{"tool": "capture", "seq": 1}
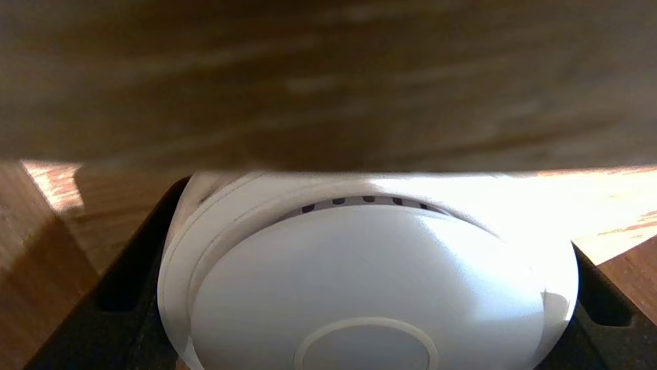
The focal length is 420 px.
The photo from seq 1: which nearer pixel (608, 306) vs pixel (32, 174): Pixel (608, 306)
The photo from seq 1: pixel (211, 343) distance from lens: 8.0 cm
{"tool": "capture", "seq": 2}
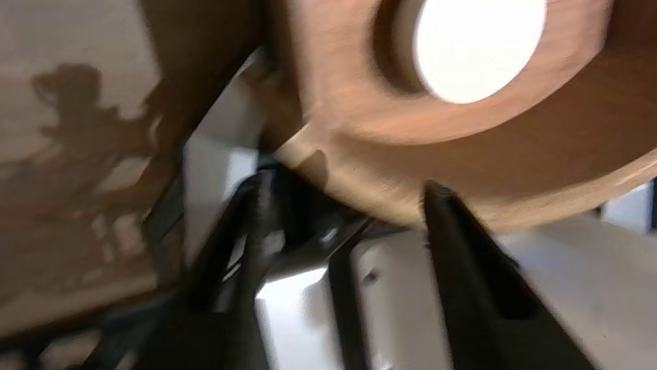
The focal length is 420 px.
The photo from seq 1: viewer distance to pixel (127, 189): 13.1 cm
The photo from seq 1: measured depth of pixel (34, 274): 12.3 cm
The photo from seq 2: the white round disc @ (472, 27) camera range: 24.7 cm
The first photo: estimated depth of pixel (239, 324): 7.7 cm
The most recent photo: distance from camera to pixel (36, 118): 68.8 cm
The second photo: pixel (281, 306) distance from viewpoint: 31.3 cm
